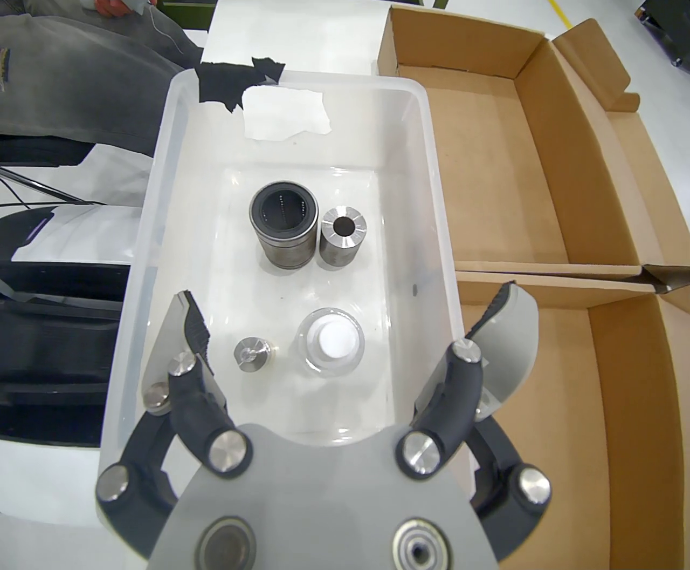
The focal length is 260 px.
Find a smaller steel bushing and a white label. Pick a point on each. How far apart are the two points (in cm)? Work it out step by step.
Smaller steel bushing: pixel (343, 236), depth: about 22.4 cm
White label: pixel (283, 113), depth: about 22.3 cm
Offset in the image plane: about 12.0 cm
Depth offset = 22.4 - 22.3 = 0.1 cm
Total distance = sqrt(offset in the image plane^2 + depth offset^2) = sqrt(12.0^2 + 0.1^2) = 12.0 cm
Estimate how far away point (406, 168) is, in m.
0.224
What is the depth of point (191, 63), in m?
0.492
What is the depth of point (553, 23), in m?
1.592
